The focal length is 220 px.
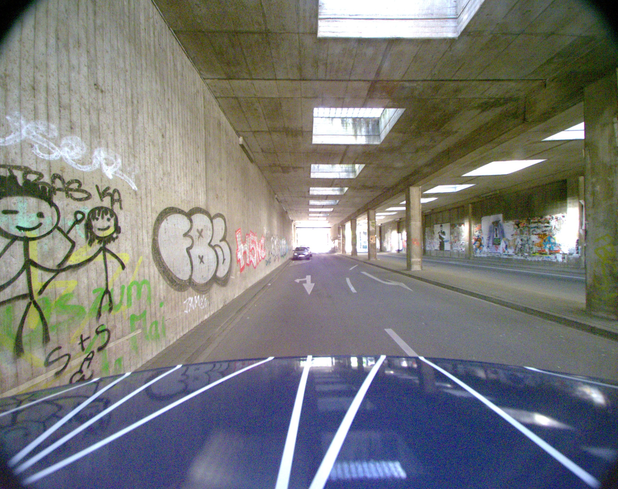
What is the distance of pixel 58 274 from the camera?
1862 millimetres

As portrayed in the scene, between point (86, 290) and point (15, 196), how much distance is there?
0.91 meters

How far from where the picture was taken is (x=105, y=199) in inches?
90.9

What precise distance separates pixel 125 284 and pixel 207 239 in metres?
2.13

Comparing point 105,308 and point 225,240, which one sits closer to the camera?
point 105,308

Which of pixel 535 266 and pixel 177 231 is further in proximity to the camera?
pixel 535 266

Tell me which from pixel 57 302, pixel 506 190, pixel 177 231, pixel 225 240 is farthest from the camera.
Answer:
pixel 506 190

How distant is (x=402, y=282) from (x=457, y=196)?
37.9ft

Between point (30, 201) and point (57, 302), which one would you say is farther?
point (57, 302)

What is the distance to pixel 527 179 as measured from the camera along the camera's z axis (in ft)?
39.0

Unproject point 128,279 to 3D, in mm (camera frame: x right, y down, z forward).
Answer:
(-2159, 388, 2574)

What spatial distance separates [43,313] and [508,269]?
16893mm

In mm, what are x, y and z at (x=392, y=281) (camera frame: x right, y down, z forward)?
(3459, 1463, 9143)

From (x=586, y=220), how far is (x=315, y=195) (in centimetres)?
1225

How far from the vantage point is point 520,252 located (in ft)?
44.9

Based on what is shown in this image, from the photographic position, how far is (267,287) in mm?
8844

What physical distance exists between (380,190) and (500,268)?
8.39 meters

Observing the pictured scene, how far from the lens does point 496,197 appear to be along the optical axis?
1507 cm

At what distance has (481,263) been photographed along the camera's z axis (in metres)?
15.2

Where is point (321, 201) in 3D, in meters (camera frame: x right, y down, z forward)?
(0.86, -3.45, 16.57)

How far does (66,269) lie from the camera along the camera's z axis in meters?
1.91

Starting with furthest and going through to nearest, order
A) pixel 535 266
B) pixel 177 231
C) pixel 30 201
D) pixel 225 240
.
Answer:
1. pixel 535 266
2. pixel 225 240
3. pixel 177 231
4. pixel 30 201

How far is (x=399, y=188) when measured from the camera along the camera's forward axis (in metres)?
11.7
